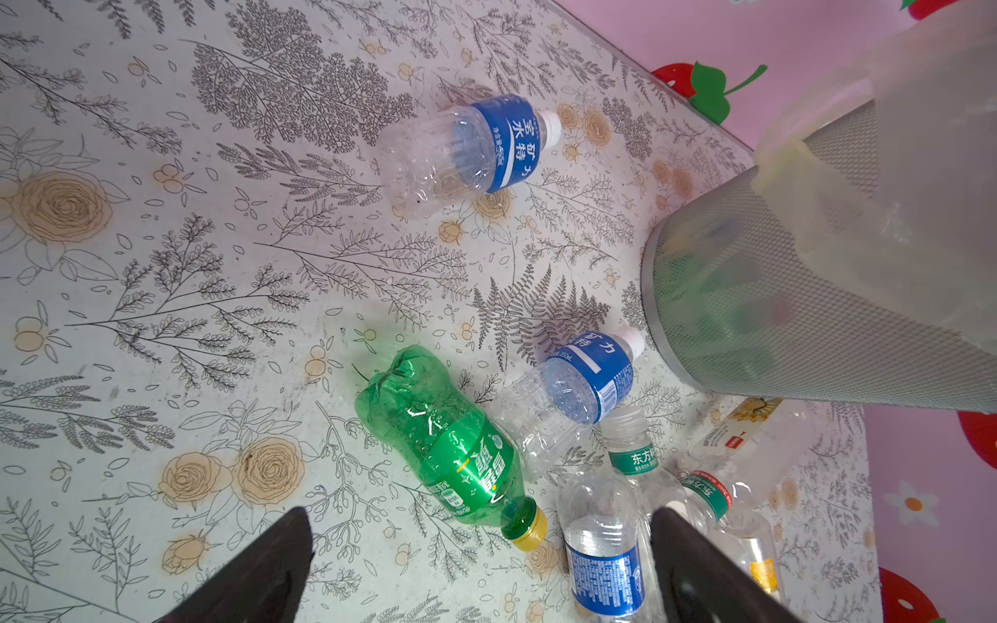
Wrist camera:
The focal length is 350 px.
How far away along the pointing direction is the blue-labelled bottle @ (473, 151) from the gripper fingertips? [centimeters] No need to be exact.
Answer:
22cm.
Estimate the vertical offset, in the gripper's frame, from the end-effector axis to the blue-labelled bottle @ (473, 151). [centimeters] No need to be exact.
Answer:
Up by 8cm.
